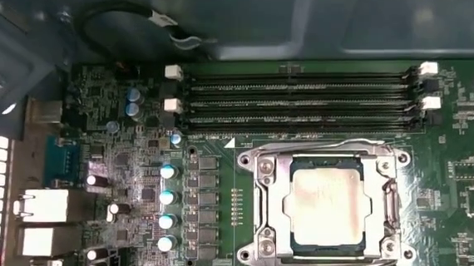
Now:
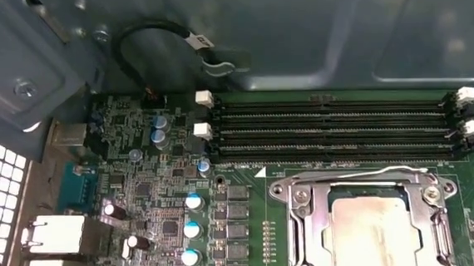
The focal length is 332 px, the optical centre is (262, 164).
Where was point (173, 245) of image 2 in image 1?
[151, 210]
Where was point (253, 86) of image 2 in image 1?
[223, 55]
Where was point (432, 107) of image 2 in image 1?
[395, 79]
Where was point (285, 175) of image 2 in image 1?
[252, 146]
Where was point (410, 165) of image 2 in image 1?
[369, 137]
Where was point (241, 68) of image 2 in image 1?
[210, 39]
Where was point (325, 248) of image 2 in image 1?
[285, 214]
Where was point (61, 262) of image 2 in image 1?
[52, 229]
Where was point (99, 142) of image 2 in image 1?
[77, 116]
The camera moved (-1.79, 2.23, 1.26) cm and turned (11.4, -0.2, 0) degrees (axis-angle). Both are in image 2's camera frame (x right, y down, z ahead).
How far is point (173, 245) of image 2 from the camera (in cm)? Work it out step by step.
Match in image 1: (151, 210)
Lens distortion: small
With the camera's turn undone = (151, 210) rotated by (-11.4, 0.2, 0) degrees = (147, 280)
Parallax in y = 280 - 245 = 35 px
Pixels from centre = 280 - 164 = 116 px
Depth = (focal length * move down - pixels from centre * move ahead) / parallax = (332 * 2.23 - 116 * 1.26) / 35 = (740.36 - 146.16) / 35 = 594.2 / 35 = 17.0 cm
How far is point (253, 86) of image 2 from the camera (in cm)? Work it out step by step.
Match in image 1: (223, 55)
Lens distortion: small
With the camera's turn undone = (223, 55) rotated by (-11.4, 0.2, 0) degrees = (226, 125)
Parallax in y = 125 - 86 = 39 px
Pixels from centre = 125 - 164 = -39 px
Depth = (focal length * move down - pixels from centre * move ahead) / parallax = (332 * 2.23 - (-39) * 1.26) / 39 = (740.36 - (-49.14)) / 39 = 789.5 / 39 = 20.2 cm
